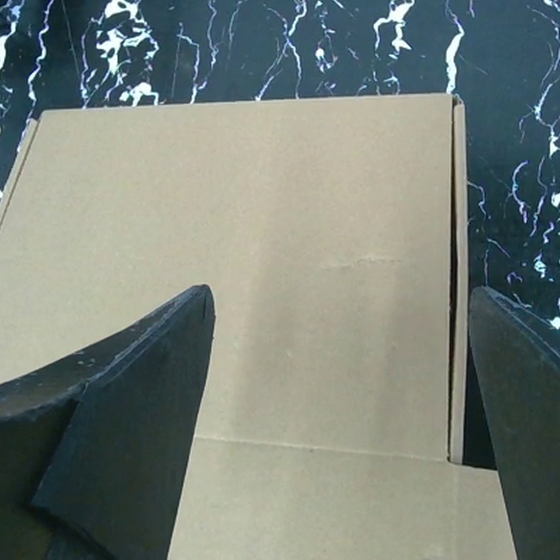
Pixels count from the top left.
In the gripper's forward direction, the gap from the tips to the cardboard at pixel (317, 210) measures 0.113 m.
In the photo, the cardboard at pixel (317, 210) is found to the left of the gripper.
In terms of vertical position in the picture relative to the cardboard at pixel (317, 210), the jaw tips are further down.
